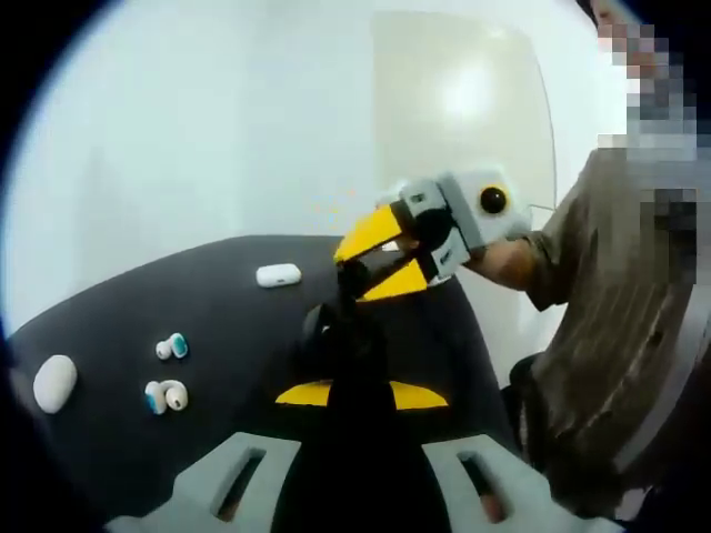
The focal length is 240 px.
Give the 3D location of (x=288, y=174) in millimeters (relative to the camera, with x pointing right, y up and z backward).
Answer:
(-248, 329, -709)

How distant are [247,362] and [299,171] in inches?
27.34

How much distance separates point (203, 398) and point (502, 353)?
0.89 metres

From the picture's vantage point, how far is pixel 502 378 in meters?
0.74

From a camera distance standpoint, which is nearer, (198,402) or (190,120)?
(198,402)

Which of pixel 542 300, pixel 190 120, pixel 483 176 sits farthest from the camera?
pixel 190 120

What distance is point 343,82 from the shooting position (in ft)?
1.89

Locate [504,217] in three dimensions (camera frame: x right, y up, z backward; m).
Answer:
(0.119, 0.048, -0.168)

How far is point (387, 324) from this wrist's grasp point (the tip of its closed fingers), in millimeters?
80

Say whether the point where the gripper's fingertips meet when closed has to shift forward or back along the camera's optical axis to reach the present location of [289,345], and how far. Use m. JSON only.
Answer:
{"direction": "forward", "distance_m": 0.042}

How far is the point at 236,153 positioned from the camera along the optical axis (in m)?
0.68

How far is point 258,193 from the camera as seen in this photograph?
0.75 metres

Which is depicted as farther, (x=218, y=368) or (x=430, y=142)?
(x=430, y=142)

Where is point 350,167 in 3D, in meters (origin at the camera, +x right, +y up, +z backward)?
(-0.037, 0.324, -0.665)

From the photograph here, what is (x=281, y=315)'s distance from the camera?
212 millimetres

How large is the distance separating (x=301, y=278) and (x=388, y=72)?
2.288 ft

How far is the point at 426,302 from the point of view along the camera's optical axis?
24.5cm

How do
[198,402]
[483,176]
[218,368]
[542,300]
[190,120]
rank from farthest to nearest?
[190,120] → [542,300] → [483,176] → [218,368] → [198,402]

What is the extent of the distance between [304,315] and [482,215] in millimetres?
183

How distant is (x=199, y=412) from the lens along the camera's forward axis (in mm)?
90

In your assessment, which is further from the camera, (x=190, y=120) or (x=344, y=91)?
(x=344, y=91)

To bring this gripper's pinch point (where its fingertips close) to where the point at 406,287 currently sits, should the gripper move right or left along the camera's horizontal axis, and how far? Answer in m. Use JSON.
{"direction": "right", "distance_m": 0.029}

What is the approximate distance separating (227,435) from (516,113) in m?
0.90

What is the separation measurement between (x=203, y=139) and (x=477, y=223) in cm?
78.9

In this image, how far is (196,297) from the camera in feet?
0.80

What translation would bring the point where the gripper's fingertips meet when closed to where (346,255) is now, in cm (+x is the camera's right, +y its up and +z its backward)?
(-0.7, 6.0, -0.4)

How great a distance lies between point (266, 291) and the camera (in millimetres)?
272
